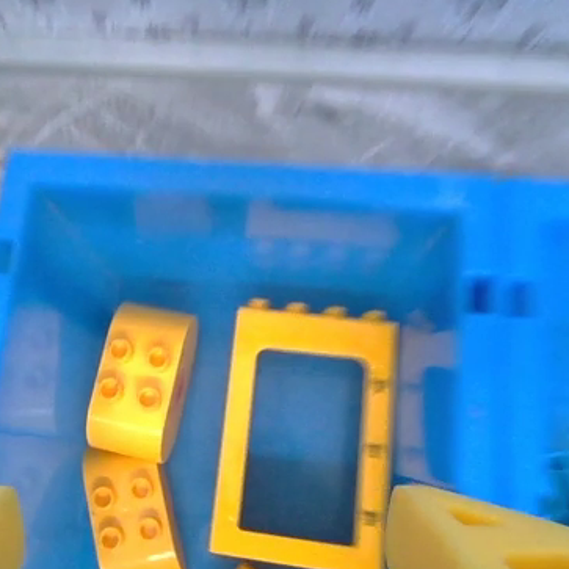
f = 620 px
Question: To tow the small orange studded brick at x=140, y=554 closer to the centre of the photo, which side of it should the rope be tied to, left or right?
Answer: right

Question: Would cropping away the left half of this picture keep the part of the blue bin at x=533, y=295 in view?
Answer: yes

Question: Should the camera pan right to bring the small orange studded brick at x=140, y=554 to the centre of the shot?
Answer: no

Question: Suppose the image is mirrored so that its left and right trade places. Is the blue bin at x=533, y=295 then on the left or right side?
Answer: left

